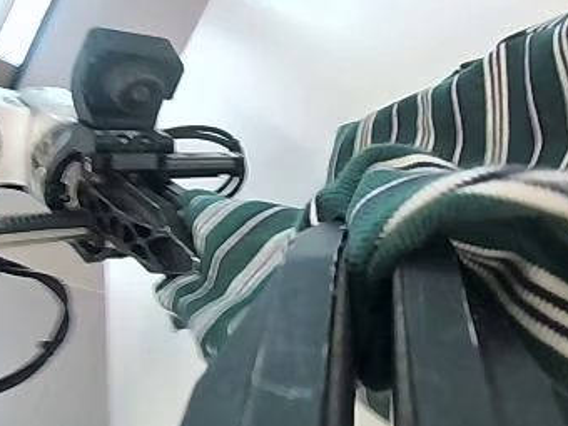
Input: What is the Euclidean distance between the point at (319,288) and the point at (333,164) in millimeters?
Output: 252
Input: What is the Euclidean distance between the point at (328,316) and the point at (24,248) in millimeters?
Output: 246
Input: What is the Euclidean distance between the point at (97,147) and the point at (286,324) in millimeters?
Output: 216
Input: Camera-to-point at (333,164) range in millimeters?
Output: 317
